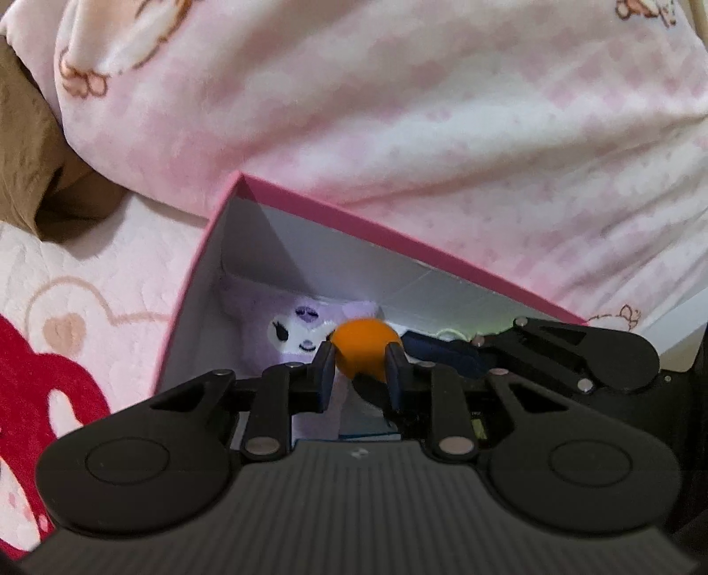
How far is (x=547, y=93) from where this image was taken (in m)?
0.144

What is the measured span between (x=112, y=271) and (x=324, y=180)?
160mm

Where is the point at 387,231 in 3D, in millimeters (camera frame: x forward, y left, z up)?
(164, -14, 23)

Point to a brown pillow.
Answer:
(31, 155)

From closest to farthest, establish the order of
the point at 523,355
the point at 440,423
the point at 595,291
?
1. the point at 440,423
2. the point at 523,355
3. the point at 595,291

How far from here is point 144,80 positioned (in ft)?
0.384

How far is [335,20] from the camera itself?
117 mm

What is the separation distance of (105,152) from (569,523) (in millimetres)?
242

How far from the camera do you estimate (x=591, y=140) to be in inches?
6.11

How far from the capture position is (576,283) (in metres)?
0.234

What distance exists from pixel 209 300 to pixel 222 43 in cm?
14.9

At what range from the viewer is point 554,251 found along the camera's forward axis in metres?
0.220

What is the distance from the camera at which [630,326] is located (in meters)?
0.261

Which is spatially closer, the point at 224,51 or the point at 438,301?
the point at 224,51

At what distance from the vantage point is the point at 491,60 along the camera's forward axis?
13.5 centimetres

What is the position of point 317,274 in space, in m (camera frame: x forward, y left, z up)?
(0.206, 0.026, 0.002)

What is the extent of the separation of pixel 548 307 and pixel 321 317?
161mm

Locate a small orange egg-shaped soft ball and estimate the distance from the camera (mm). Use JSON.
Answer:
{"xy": [365, 352], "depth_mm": 157}

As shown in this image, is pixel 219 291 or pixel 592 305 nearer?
pixel 219 291
